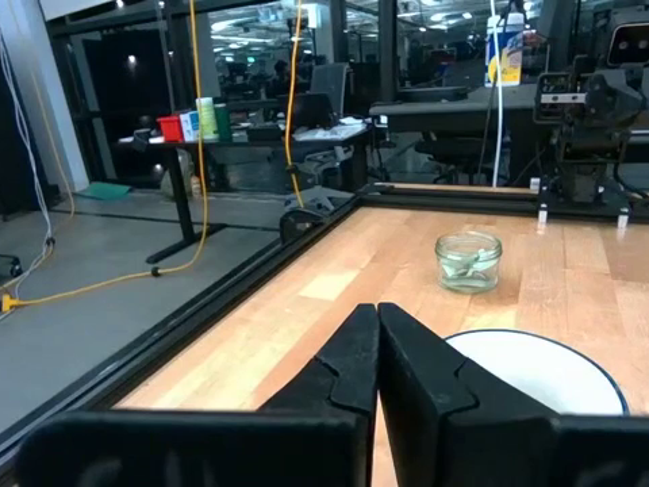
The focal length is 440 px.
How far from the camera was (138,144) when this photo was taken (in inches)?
105.74

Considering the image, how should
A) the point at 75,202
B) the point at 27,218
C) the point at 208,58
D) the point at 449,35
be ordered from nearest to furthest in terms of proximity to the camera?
the point at 449,35, the point at 208,58, the point at 27,218, the point at 75,202

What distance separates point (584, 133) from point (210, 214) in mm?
3465

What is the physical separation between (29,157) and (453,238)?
15.790 feet

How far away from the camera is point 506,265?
1.761 feet

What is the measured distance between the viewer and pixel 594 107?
0.478 meters

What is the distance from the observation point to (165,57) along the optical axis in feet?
12.405

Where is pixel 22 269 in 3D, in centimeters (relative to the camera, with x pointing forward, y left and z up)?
(303.5, 210.8, -18.4)

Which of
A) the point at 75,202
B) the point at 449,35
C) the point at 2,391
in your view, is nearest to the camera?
the point at 2,391

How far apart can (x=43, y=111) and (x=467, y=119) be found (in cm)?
462.8

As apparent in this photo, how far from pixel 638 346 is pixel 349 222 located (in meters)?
0.450

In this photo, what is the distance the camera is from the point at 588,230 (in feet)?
2.043

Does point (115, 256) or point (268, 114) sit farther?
point (115, 256)

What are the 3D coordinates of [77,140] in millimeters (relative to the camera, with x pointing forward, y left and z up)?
(4584, 2588, 1085)

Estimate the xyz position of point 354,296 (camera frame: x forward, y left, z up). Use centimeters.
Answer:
(49.5, -3.5, -6.0)

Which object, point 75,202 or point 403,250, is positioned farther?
point 75,202

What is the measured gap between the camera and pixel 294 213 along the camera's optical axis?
0.714 meters

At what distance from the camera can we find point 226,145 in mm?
2432

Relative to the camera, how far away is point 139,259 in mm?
3068

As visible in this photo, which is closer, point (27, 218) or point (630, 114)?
point (630, 114)

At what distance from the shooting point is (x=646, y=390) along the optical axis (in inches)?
12.66

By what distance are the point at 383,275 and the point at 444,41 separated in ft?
9.108

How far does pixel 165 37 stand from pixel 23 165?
1.873 m
